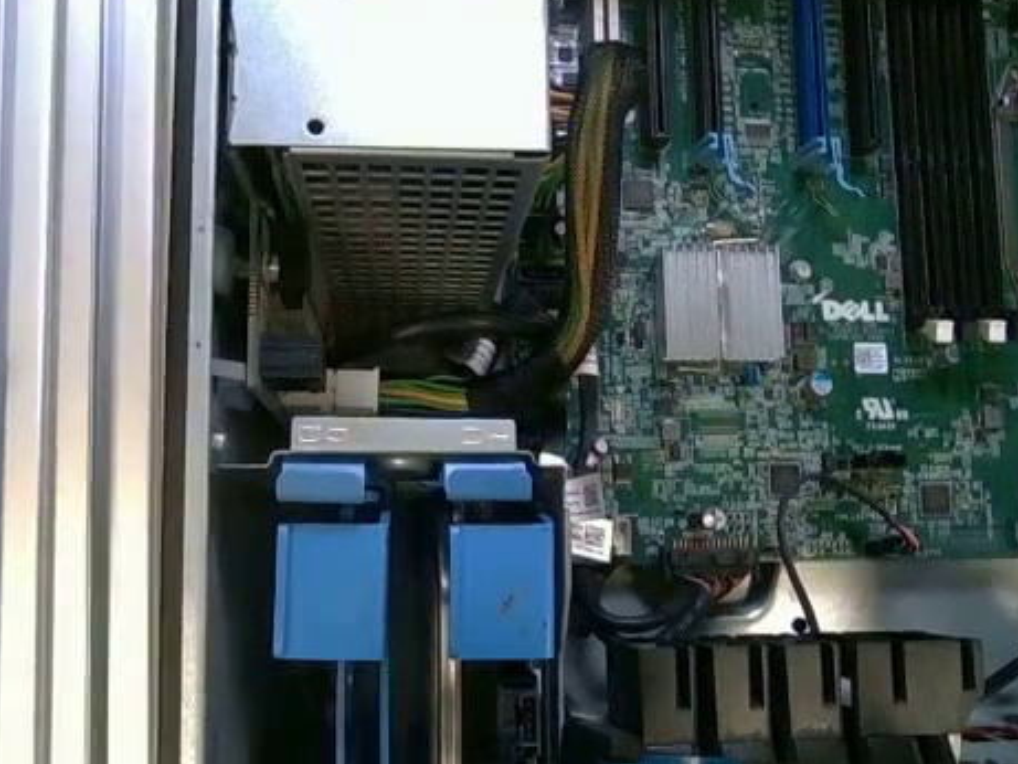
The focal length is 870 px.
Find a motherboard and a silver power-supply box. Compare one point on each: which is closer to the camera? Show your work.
Motherboard: at (891, 292), depth ≈ 32.3 cm
Silver power-supply box: at (389, 76), depth ≈ 16.7 cm
Comparison: 16.7 < 32.3
Closer to the camera: silver power-supply box
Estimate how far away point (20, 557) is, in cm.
31.6
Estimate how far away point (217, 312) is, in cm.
16.7
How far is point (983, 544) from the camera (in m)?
0.318
